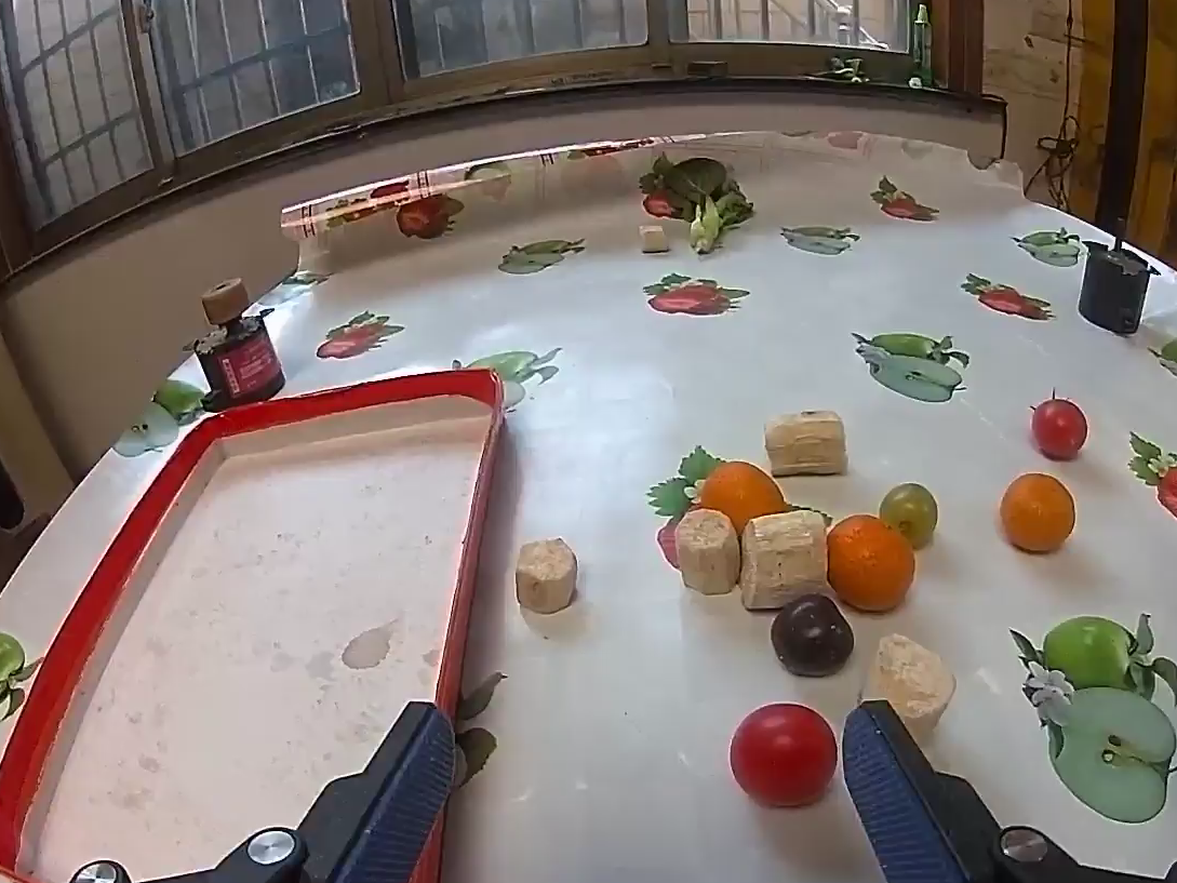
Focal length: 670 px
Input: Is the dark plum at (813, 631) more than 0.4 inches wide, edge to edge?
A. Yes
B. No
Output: A
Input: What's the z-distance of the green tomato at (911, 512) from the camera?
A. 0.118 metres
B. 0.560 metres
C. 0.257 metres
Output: C
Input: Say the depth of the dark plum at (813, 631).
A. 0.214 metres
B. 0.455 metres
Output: A
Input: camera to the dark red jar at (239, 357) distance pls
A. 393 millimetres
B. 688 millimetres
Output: A
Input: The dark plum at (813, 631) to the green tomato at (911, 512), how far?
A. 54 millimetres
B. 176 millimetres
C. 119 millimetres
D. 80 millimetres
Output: D
